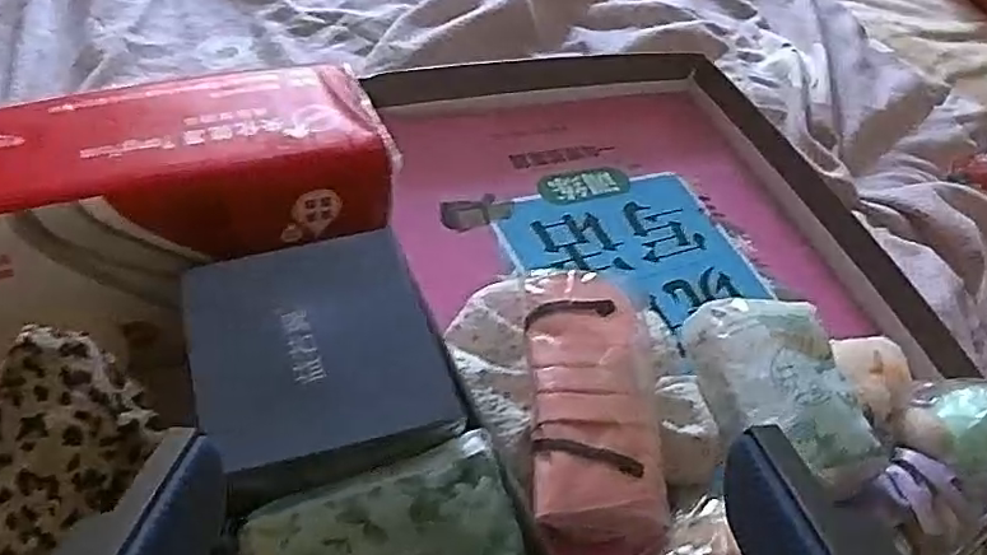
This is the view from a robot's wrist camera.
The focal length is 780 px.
The dark blue box has a width of 7.5 centimetres.
Checking the dark blue box against the leopard-print cloth, the farther from the camera turns out to be the dark blue box.
The camera depth at the green tissue pack is 20.6 centimetres.
